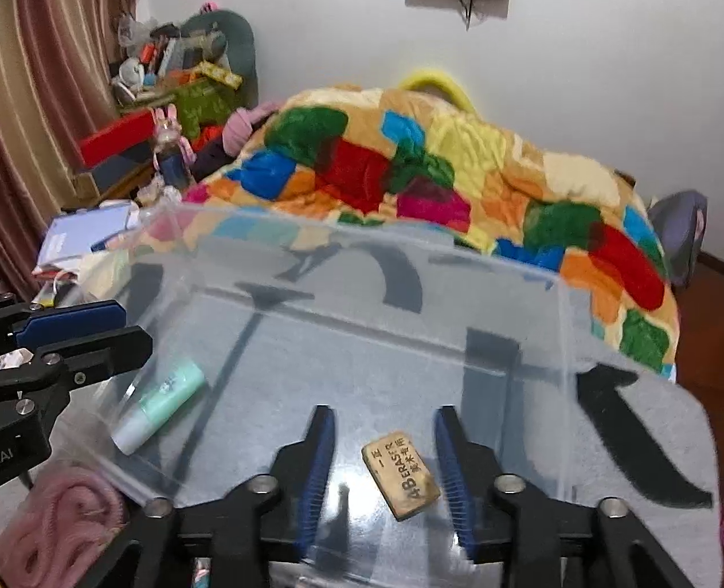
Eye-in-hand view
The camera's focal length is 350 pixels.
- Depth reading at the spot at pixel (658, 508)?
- Somewhere near 12.5 centimeters.
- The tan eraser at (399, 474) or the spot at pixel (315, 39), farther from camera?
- I think the spot at pixel (315, 39).
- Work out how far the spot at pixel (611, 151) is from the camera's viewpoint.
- 121.8 centimeters.
